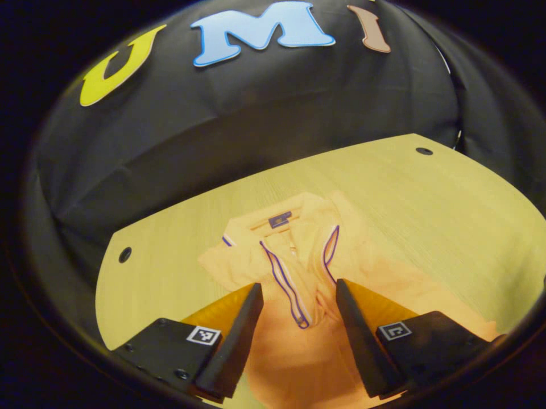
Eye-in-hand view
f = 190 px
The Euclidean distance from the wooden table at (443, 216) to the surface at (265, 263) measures 0.278m.
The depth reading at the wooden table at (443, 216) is 0.186m.
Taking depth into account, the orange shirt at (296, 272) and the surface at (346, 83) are 0.474m apart.
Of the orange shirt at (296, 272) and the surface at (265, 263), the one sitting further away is the surface at (265, 263).
